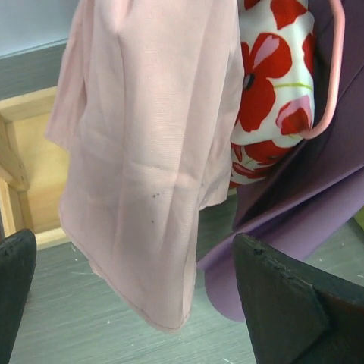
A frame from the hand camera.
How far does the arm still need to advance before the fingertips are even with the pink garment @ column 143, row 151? 11 millimetres.
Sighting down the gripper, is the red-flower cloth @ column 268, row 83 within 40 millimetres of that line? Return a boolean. False
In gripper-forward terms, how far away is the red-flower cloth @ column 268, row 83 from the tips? 91 millimetres.
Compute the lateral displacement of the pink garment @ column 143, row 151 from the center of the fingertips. 5 millimetres to the right.
